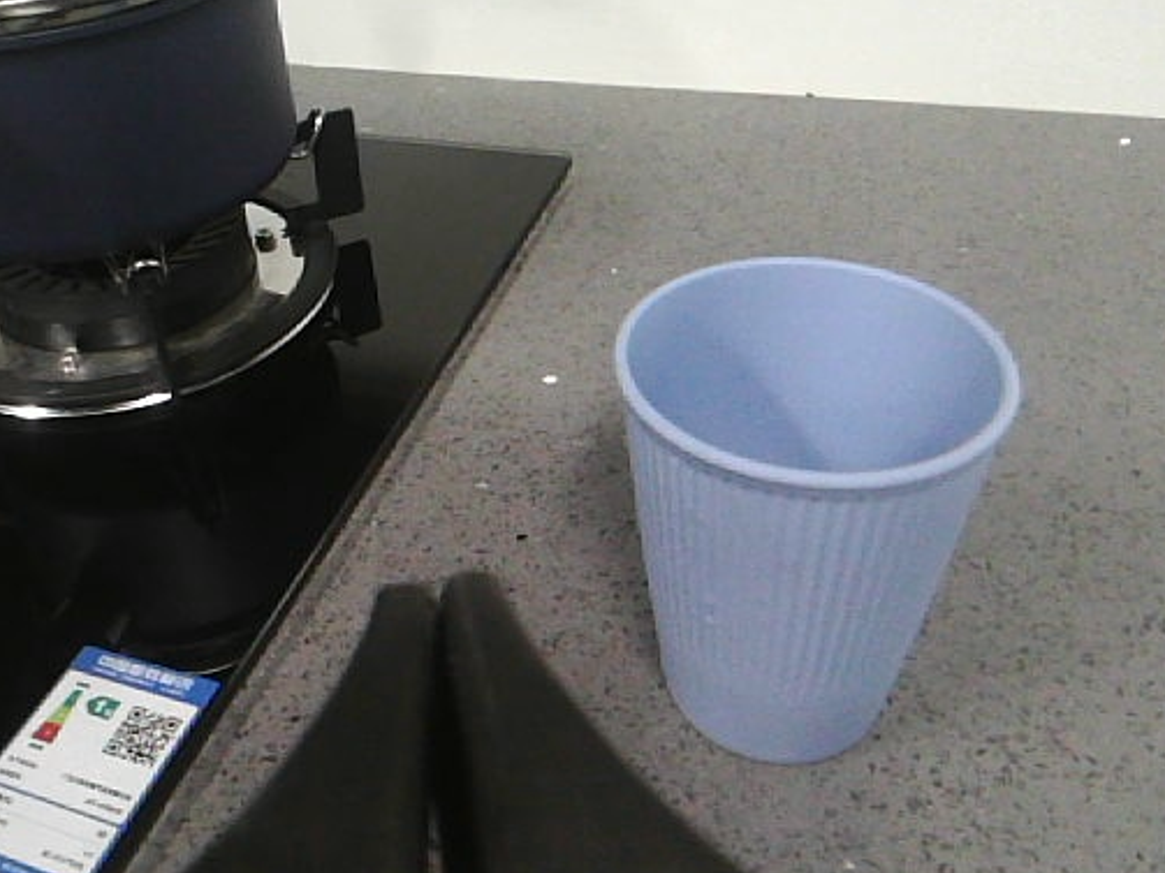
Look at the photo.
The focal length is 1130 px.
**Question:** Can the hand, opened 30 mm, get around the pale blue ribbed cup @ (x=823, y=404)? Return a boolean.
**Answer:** false

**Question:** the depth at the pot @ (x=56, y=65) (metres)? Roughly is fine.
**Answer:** 0.35 m or so.

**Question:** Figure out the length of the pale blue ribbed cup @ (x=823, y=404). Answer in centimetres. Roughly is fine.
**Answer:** It measures roughly 12 cm.

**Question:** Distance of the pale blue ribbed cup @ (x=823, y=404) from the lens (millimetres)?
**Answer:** Close to 290 mm.

